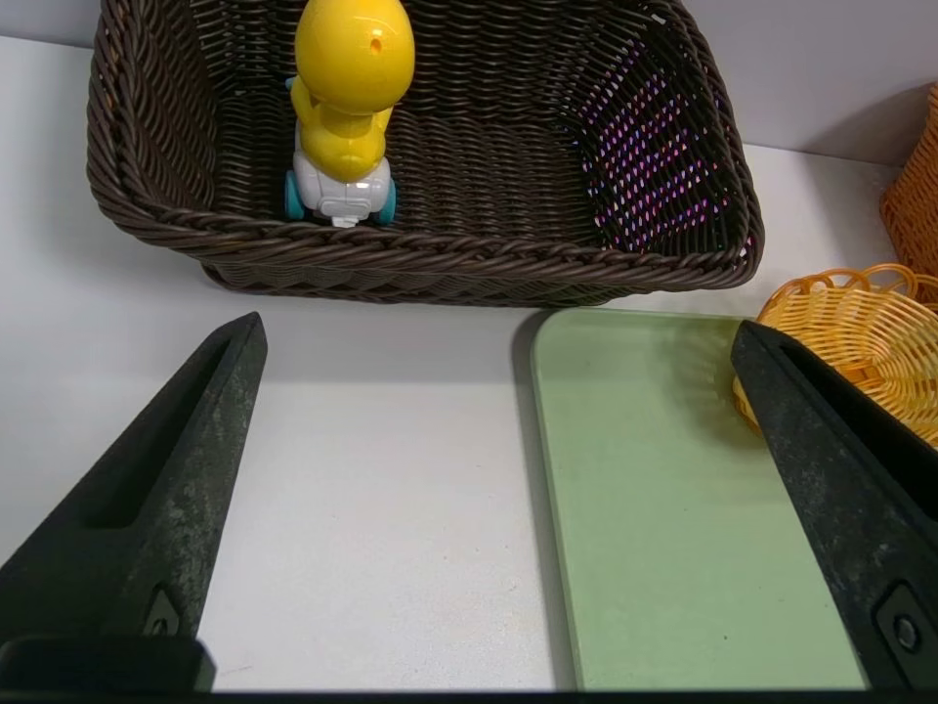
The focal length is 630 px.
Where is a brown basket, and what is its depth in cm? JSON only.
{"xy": [577, 203], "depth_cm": 40.2}
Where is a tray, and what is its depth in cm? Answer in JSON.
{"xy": [699, 599], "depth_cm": 32.1}
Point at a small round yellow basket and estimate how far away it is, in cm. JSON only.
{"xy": [907, 348], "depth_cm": 40.2}
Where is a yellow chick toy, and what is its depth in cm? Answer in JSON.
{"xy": [356, 37], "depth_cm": 25.9}
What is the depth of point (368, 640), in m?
0.276
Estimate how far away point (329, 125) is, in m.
0.299
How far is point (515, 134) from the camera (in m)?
0.413
